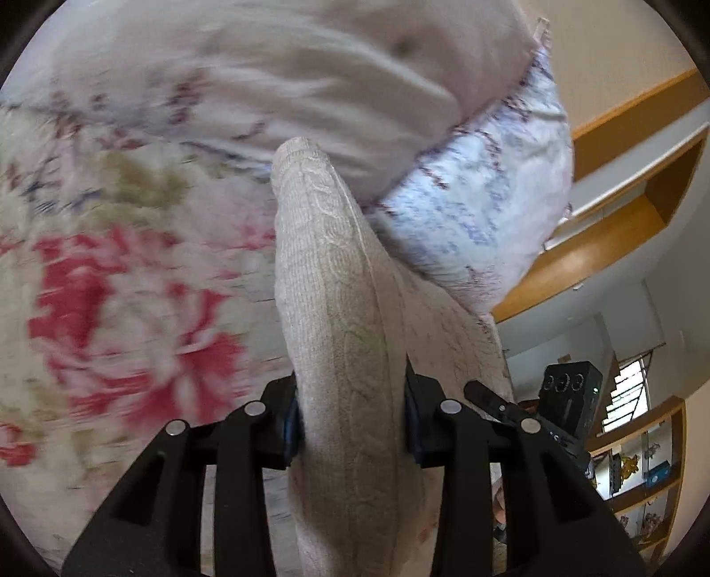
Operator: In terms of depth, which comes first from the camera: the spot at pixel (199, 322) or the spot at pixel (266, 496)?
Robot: the spot at pixel (266, 496)
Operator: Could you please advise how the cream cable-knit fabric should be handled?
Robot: Grip it gently and lift it slowly so the knit doesn't snag or stretch.
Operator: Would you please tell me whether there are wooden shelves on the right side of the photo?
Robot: Yes, there are.
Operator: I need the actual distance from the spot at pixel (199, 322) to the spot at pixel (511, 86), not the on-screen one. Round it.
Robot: roughly 0.40 meters
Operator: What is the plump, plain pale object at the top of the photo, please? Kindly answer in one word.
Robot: Pillow
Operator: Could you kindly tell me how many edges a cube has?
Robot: A cube has twelve edges.
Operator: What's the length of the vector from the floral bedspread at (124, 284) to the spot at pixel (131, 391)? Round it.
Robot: roughly 0.05 meters
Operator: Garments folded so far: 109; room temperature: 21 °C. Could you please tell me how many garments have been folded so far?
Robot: 109 garments
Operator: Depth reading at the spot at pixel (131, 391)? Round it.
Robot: roughly 0.09 meters
